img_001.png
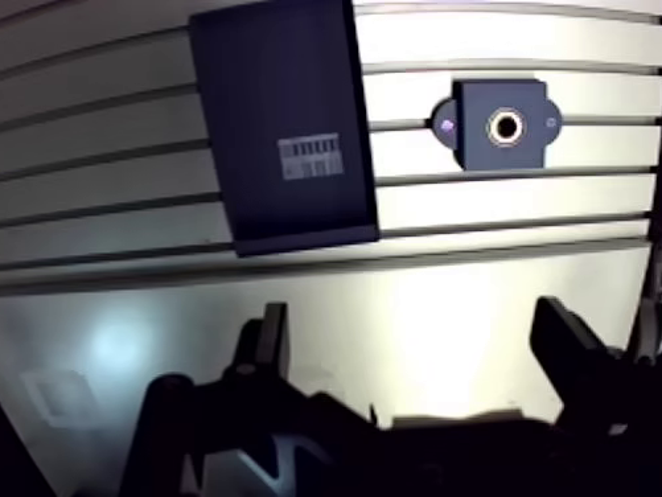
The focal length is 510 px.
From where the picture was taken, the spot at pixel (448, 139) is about 0.41 m away.
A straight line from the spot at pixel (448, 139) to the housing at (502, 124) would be 0.05 m long.
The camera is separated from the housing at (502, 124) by 0.40 m.
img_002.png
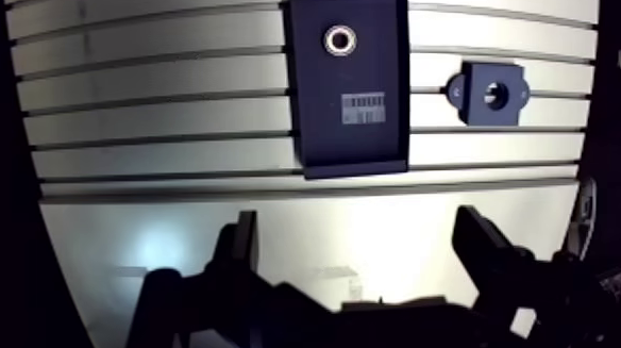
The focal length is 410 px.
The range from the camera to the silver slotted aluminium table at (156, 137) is 0.48 m.
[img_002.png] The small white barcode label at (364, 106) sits 0.47 m from the camera.
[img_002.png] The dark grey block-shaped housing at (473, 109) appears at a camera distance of 0.46 m.
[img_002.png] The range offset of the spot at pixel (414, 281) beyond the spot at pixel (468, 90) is 0.12 m.
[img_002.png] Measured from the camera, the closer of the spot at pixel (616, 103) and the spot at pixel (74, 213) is the spot at pixel (74, 213).
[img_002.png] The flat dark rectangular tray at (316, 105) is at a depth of 0.46 m.
